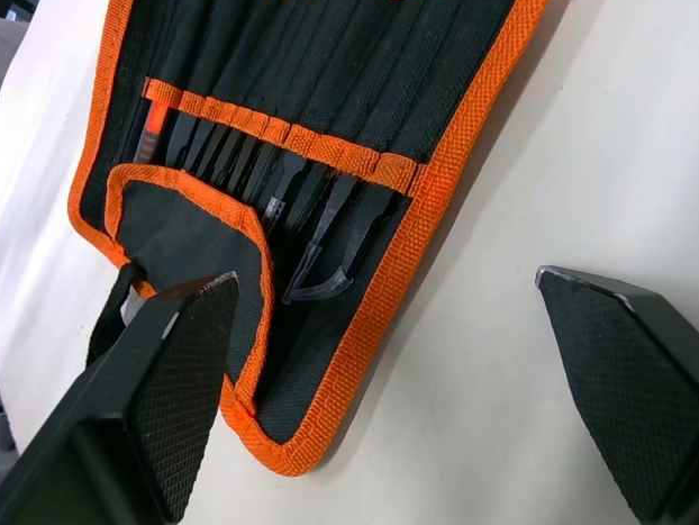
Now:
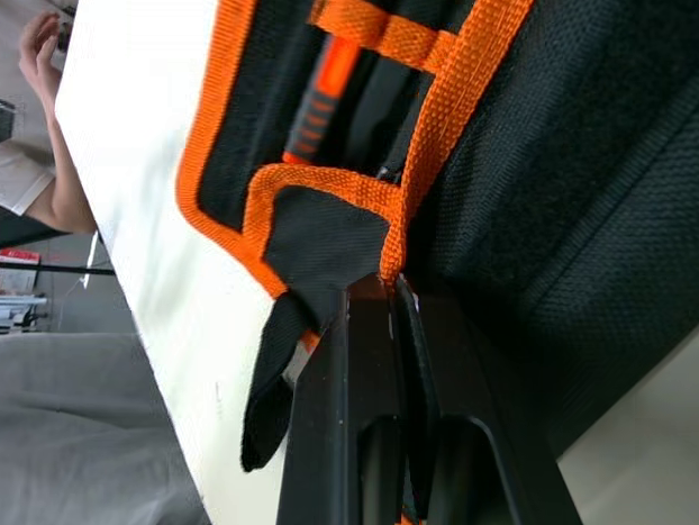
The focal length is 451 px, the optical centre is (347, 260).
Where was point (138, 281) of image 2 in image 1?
[3, 355]
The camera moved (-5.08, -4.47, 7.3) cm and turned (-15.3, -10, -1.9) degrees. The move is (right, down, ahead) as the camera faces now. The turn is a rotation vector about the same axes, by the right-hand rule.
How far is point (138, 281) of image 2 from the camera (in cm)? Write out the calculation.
In image 1: (3, 355)
Lens distortion: small
Corrected for the turn = (3, 355) rotated by (15.3, 10, 1.9) degrees = (117, 221)
Shift in y = 221 − 281 = -60 px
Pixels from centre = 221 − 260 = -39 px
Depth = (focal length × move down − pixels from centre × move ahead) ÷ shift = (451 × (-4.47) − (-39) × 7.3) ÷ (-60) = (-2015.97 − (-284.7)) ÷ (-60) = -1731.27 ÷ (-60) = 28.9 cm
